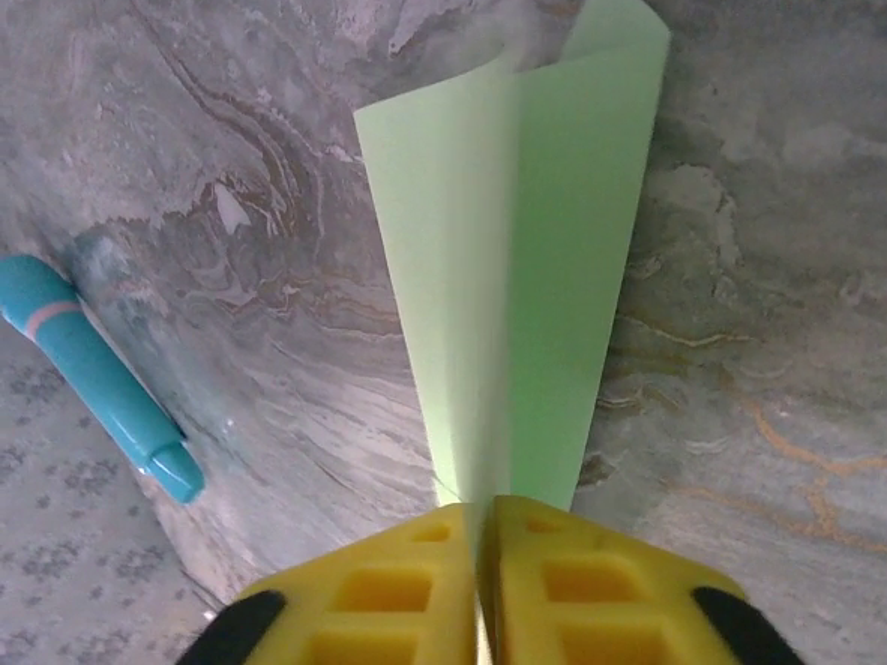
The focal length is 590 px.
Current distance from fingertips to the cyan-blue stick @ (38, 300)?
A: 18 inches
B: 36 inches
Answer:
A: 18 inches
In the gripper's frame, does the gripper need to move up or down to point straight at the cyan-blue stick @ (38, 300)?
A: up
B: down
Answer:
B: down
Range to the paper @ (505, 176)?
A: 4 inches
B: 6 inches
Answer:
A: 4 inches
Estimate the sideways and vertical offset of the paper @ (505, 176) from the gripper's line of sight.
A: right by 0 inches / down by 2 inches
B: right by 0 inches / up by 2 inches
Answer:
B: right by 0 inches / up by 2 inches
